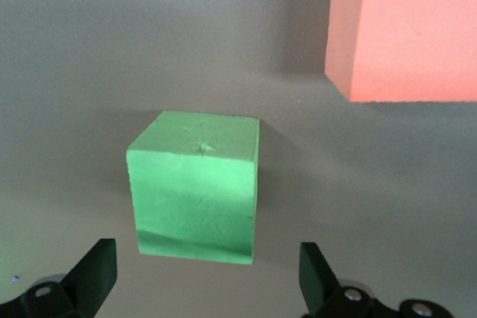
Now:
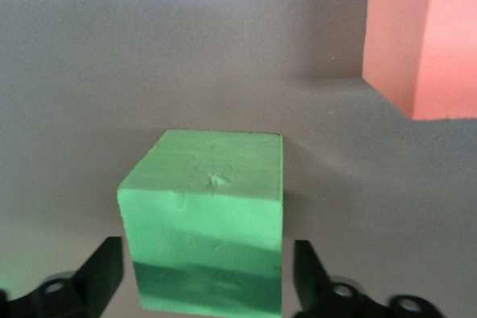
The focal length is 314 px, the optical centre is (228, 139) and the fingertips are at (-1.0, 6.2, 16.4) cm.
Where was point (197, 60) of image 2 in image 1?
[191, 52]
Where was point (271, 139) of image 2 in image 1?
[250, 120]
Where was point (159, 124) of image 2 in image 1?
[156, 106]
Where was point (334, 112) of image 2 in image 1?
[302, 101]
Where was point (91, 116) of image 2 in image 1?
[97, 96]
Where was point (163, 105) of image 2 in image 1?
[160, 89]
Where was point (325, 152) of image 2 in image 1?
[293, 134]
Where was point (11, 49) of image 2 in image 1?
[30, 35]
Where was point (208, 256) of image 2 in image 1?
[197, 206]
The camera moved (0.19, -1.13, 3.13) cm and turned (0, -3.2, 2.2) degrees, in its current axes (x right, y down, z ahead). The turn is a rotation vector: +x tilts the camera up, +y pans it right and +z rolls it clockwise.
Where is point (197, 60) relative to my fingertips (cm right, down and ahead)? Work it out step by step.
Same point in image 1: (191, 52)
Lens distortion: small
With the camera's turn undone = (191, 52) rotated by (0, 3.2, -2.2) degrees = (205, 54)
Parallax in x = 205 − 197 = 8 px, too small to triangulate
Estimated depth ≈ 14.7 cm
Right of the camera = (x − centre x) × depth / focal length = (197 − 228) × 14.7 / 314 = -1.5 cm
Down from the camera = (y − centre y) × depth / focal length = (60 − 139) × 14.7 / 314 = -3.7 cm
From the fingertips = (right, down, depth) − fingertips = (-1.5, -3.7, 14.7) − (-1.0, 6.2, 16.4) = (-0.5, -9.9, -1.7) cm
Between the fingers? no
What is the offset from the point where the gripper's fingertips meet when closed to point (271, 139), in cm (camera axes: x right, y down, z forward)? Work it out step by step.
Same point in image 1: (250, 120)
Lens distortion: small
With the camera's turn undone = (250, 120) rotated by (0, 3.2, -2.2) degrees = (267, 119)
Parallax in y = 119 − 139 = -20 px
Pixels from centre = 119 − 139 = -20 px
Depth = (focal length × move down − pixels from centre × move ahead) / parallax = (314 × (-1.13) − (-20) × 3.13) / (-20) = (-354.82 − (-62.6)) / (-20) = -292.22 / (-20) = 14.6 cm
Right of the camera = (x − centre x) × depth / focal length = (271 − 228) × 14.6 / 314 = 2.0 cm
Down from the camera = (y − centre y) × depth / focal length = (139 − 139) × 14.6 / 314 = 0.0 cm
From the fingertips = (right, down, depth) − fingertips = (2.0, 0.0, 14.6) − (-1.0, 6.2, 16.4) = (3.0, -6.2, -1.8) cm
Between the fingers? no
